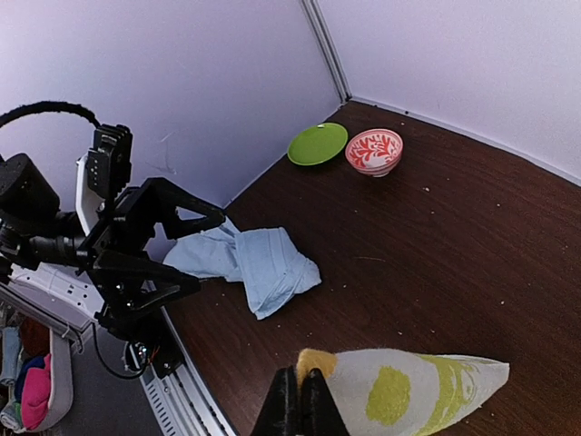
Q: Is the spot at (290, 210) more distant from the camera than 40 in?
A: no
Q: Measure the spot at (274, 204) to the spot at (66, 164), straight line.
A: Looks like 18.1 in.
Q: Which one is less deep in the scene, the spot at (223, 416) or the spot at (200, 116)?
A: The closer one is the spot at (223, 416).
